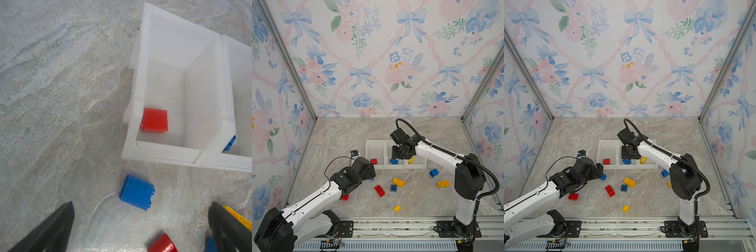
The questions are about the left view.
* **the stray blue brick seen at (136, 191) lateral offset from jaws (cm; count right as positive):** -0.6
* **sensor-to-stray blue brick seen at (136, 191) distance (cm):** 18.4
